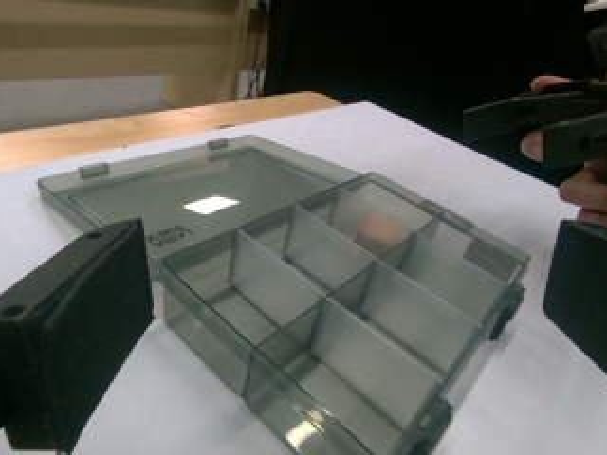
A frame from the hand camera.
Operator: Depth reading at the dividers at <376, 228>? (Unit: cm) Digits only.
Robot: 28.5
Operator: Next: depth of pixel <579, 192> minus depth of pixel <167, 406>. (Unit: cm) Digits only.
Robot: 11.3
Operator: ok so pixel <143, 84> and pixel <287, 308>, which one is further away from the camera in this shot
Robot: pixel <143, 84>
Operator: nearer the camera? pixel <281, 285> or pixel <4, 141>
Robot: pixel <281, 285>
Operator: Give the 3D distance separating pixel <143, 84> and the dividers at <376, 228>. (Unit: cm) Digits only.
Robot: 197.9
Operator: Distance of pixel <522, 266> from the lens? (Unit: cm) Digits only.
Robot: 26.0
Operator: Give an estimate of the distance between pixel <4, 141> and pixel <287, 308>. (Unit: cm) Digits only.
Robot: 31.8
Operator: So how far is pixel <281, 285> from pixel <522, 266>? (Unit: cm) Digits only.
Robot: 15.7
